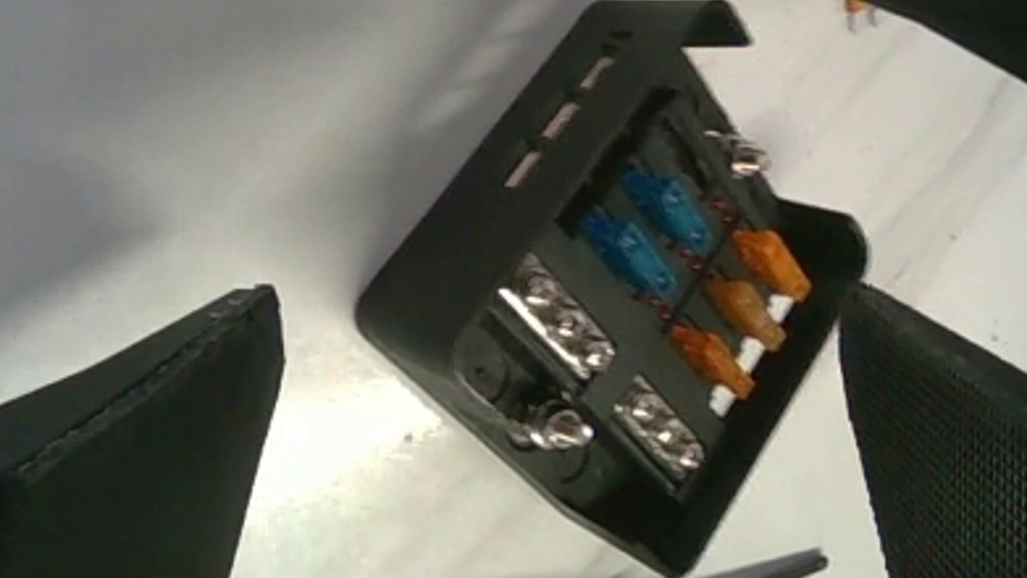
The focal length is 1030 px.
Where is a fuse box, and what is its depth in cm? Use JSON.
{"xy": [608, 298], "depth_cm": 19.2}
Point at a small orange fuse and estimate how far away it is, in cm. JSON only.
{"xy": [765, 253], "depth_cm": 21.2}
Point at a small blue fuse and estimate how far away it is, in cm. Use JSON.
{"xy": [660, 198], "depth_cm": 19.2}
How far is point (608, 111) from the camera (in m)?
0.18
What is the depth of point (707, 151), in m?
0.21
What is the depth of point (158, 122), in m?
0.16
